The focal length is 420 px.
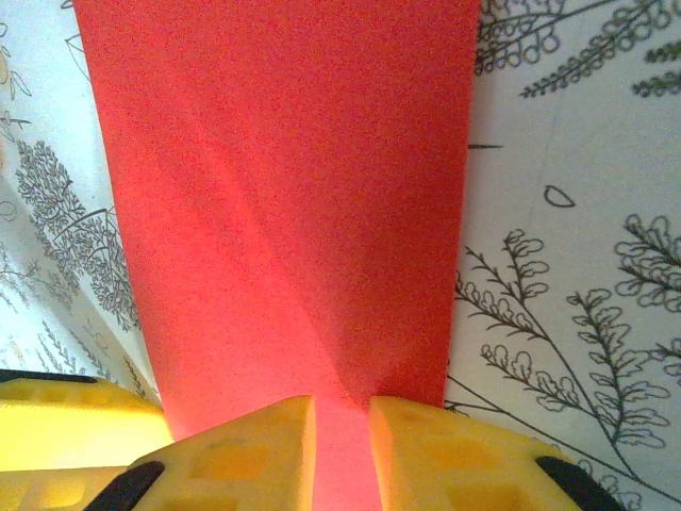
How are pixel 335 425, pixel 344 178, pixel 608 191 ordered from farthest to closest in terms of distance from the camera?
1. pixel 335 425
2. pixel 344 178
3. pixel 608 191

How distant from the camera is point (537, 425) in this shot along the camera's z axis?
0.071m

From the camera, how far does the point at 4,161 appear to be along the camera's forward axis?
15.5cm

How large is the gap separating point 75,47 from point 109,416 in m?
0.120

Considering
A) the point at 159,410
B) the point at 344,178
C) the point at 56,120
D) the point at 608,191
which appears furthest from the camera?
the point at 159,410

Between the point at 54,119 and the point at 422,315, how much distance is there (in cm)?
12.3

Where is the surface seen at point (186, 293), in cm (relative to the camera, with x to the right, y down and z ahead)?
(-4.4, 1.1, 11.6)

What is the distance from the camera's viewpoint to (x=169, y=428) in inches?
6.12

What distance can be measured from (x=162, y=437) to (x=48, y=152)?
0.354ft

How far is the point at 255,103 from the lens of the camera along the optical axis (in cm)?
7.8

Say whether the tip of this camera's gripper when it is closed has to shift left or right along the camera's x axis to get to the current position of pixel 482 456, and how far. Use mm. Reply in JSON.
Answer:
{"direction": "right", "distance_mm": 22}

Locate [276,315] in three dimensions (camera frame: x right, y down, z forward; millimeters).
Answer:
(-16, 14, 99)

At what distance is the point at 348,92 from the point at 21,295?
0.213 m

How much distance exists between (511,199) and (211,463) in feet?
0.204

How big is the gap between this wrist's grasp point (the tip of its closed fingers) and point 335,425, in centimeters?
1.1

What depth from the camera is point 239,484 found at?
2.29 inches

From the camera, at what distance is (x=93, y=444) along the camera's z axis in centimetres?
14.7

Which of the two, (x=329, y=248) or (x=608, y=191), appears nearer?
(x=608, y=191)

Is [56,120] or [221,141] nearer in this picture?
[221,141]

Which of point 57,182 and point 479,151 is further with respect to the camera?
point 57,182

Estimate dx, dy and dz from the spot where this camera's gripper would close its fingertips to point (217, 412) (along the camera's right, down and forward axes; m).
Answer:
(-0.042, 0.015, 0.040)

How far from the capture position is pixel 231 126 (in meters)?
0.084

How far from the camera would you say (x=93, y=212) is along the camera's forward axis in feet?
0.429

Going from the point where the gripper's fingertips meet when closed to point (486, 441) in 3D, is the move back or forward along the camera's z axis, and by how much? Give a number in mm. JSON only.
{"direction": "back", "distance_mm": 24}

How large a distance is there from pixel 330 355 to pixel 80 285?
11.8 cm

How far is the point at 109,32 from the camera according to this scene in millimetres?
95

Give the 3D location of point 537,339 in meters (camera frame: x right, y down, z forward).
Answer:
(0.031, 0.013, 0.066)
